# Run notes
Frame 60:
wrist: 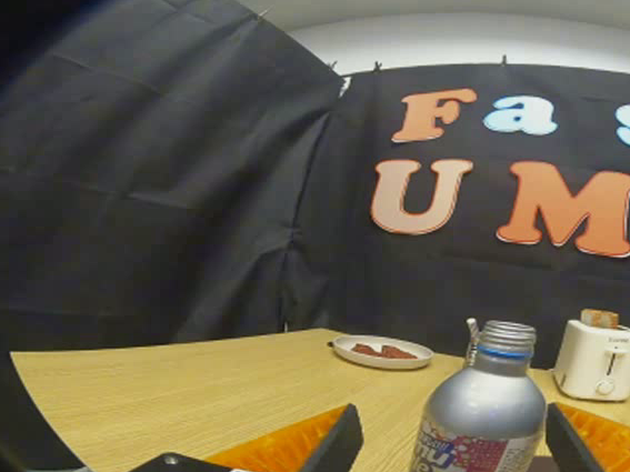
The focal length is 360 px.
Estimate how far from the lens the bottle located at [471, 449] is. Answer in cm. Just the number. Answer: 12.5
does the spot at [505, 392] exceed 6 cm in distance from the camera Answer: yes
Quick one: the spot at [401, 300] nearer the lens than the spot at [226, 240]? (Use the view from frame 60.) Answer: yes
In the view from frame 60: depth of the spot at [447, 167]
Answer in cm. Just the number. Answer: 95.5
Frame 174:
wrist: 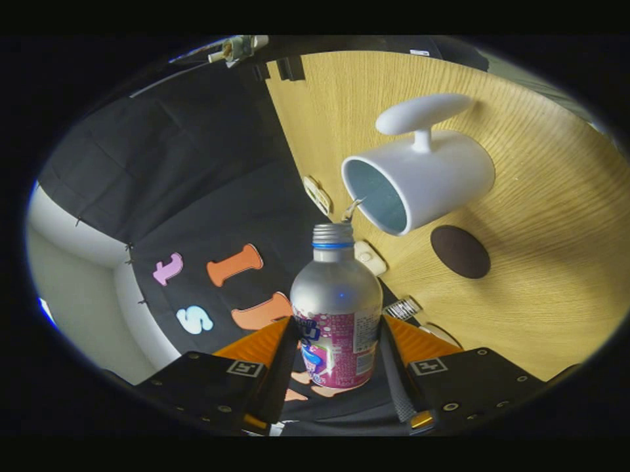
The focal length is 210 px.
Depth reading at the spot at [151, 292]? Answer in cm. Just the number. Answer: 78.5
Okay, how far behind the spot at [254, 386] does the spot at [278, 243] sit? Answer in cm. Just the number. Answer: 72.5
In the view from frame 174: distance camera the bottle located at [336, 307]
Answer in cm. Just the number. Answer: 11.0
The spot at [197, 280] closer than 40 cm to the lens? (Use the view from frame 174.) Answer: no
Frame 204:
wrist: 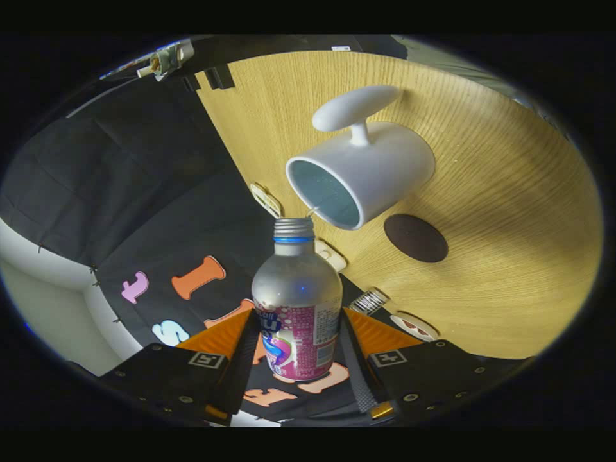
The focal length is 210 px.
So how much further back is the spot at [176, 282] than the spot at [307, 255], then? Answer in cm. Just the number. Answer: 57.3
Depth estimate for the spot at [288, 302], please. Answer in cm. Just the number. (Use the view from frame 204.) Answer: 11.0
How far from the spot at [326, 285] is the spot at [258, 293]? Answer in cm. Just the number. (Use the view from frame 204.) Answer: 4.2
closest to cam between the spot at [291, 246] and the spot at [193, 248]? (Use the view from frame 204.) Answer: spot at [291, 246]
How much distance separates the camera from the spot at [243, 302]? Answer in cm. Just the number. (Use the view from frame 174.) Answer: 76.0
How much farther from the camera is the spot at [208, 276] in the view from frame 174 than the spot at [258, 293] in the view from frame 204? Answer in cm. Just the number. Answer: 65.9
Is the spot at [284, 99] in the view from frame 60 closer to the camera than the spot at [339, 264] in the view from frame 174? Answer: no
